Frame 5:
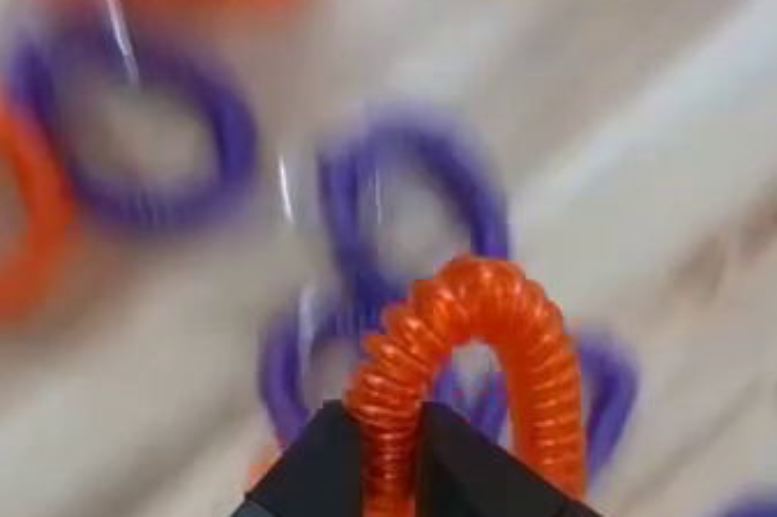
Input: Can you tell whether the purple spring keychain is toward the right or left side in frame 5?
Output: left
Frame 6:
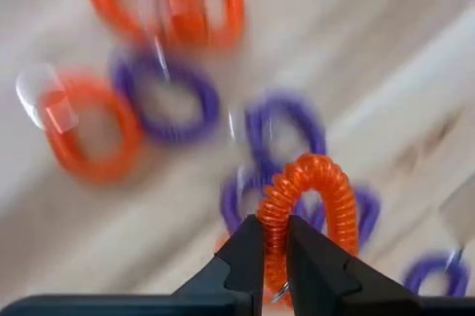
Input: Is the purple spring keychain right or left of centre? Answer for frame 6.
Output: left
